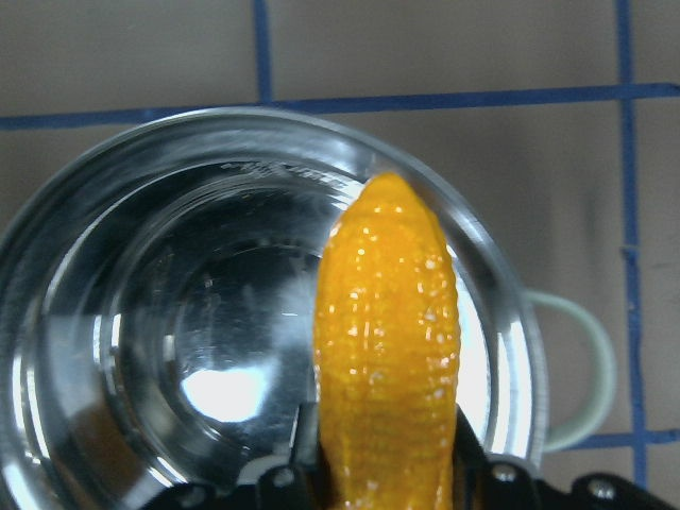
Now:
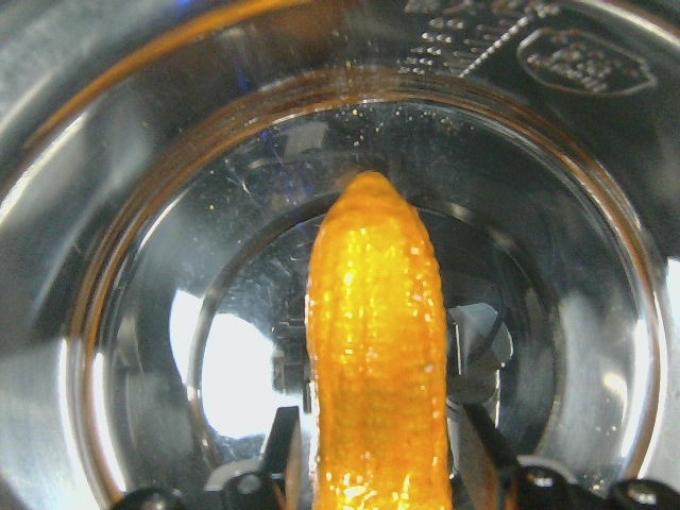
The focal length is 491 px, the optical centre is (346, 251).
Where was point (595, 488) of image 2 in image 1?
on the gripper
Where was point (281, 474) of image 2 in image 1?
on the gripper
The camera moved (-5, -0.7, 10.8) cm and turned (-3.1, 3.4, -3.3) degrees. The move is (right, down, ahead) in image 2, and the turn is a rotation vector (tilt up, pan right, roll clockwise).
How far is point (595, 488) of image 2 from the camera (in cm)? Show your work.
Same point in image 1: it moves with the camera, so can't triangulate
Depth ≈ 10.5 cm
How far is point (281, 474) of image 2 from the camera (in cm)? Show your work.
Same point in image 1: it moves with the camera, so can't triangulate
Depth ≈ 11.1 cm
